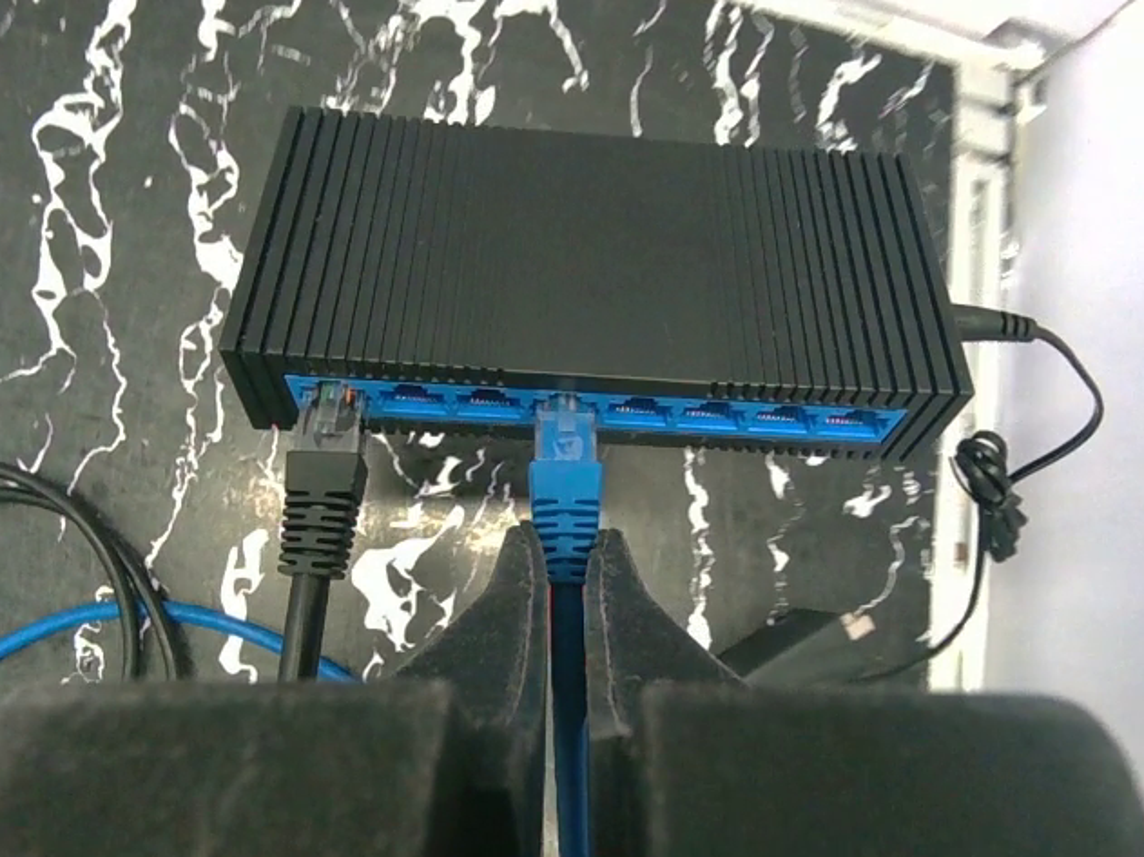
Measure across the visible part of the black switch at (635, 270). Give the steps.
Actual span ≈ 6.6 cm
Endpoints: (621, 442), (646, 140)
Apparent span = √((646 - 621)² + (442 - 140)²) = 303 px
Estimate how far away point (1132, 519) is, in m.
0.32
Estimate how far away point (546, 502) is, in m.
0.14
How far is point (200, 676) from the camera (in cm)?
28.3
